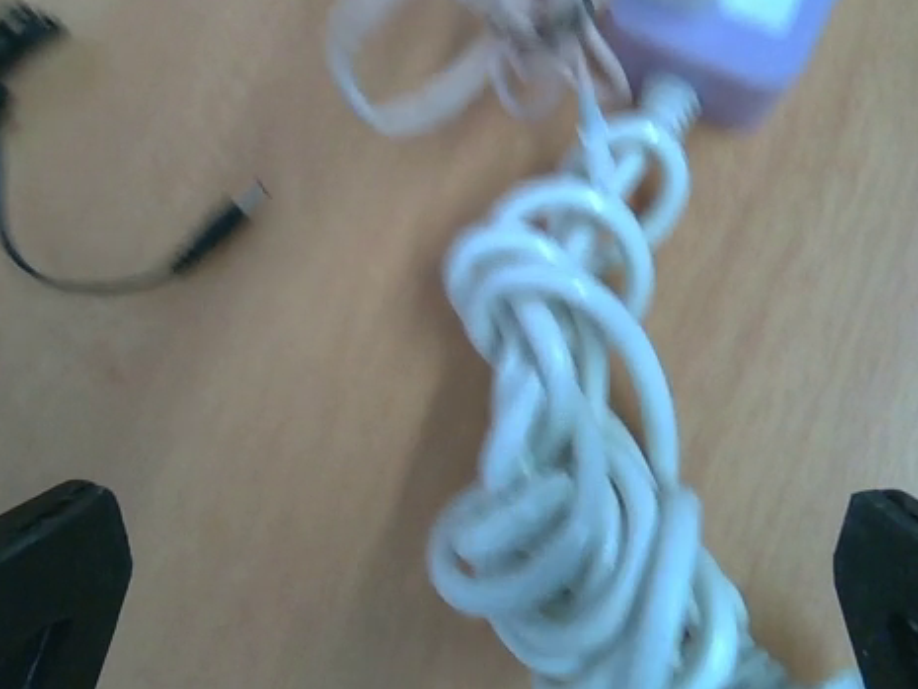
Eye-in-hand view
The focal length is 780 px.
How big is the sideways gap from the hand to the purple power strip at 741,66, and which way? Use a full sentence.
Centering the tool tip on the purple power strip at 741,66 calls for a sideways translation of 58 mm to the right.
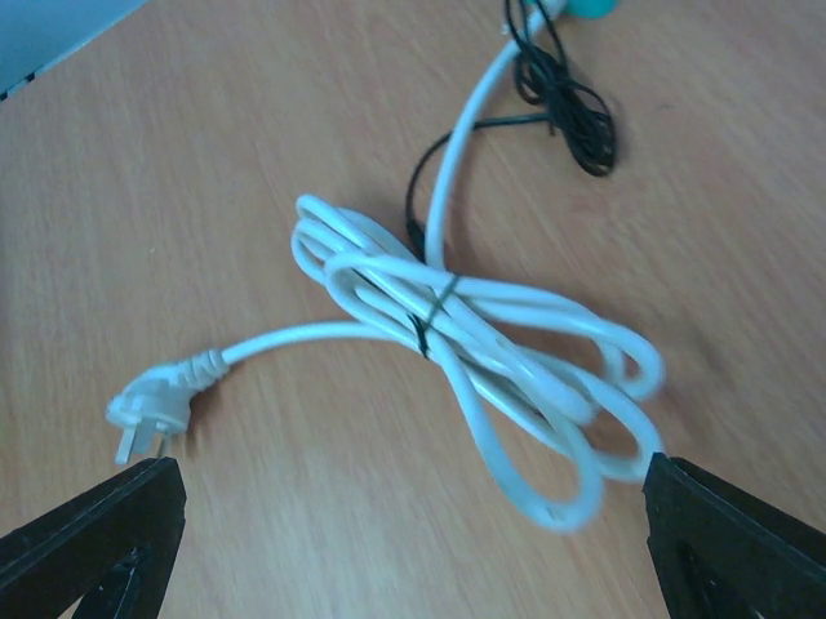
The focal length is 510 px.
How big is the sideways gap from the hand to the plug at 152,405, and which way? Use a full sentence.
Centering the tool tip on the plug at 152,405 calls for a sideways translation of 114 mm to the left.
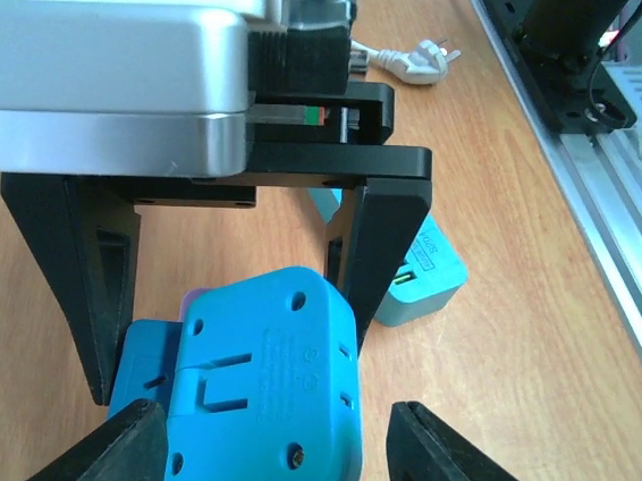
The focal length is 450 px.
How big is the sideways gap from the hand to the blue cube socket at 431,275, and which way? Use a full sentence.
Centering the tool tip on the blue cube socket at 431,275 calls for a sideways translation of 82 mm to the right.
